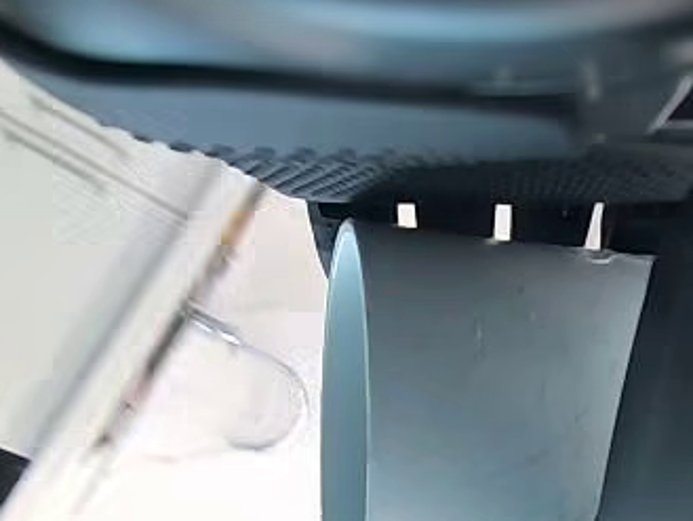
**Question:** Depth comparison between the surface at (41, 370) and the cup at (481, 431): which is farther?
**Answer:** the surface at (41, 370)

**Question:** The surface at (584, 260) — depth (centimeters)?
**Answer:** roughly 9.9 cm

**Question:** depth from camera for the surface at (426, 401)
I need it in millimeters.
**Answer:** roughly 84 mm

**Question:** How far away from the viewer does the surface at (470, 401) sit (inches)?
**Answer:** roughly 3.3 in

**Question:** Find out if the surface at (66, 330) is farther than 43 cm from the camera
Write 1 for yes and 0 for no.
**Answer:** 1

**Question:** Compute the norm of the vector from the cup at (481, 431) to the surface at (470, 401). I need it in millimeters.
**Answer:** roughly 4 mm

